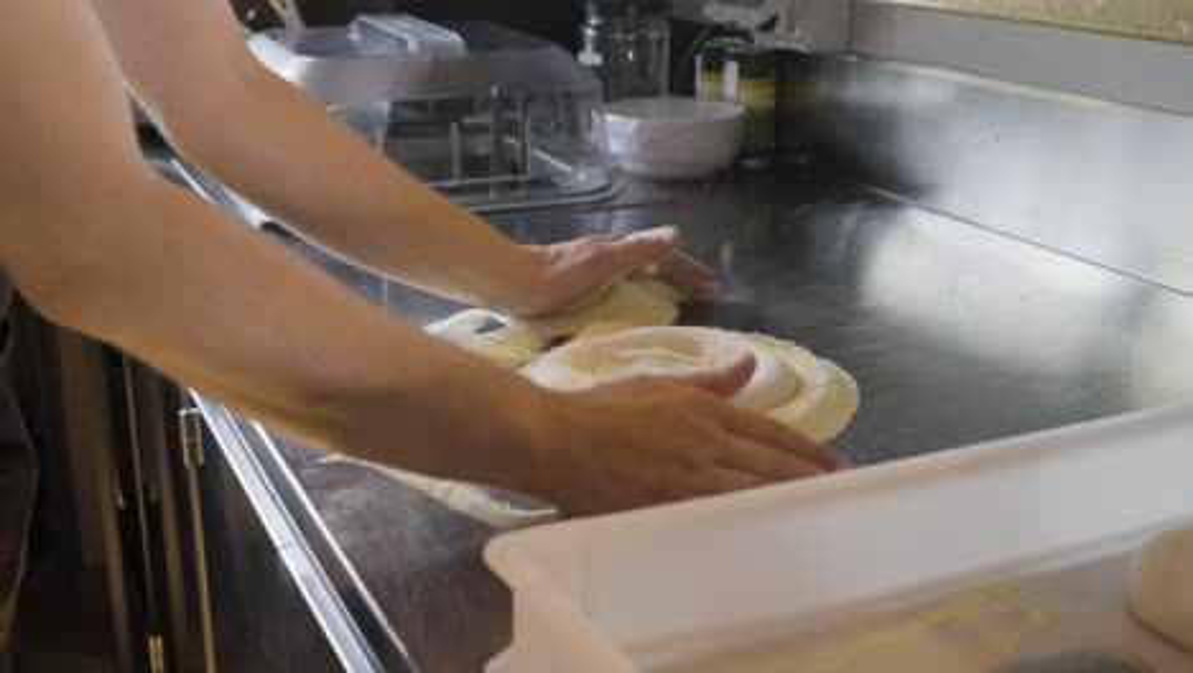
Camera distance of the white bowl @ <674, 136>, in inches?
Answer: 89.7 in
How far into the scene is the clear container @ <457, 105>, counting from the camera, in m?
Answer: 2.254 m
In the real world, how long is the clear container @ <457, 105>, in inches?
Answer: 17.7 in
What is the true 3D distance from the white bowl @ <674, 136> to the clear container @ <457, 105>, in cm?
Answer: 26.1 cm
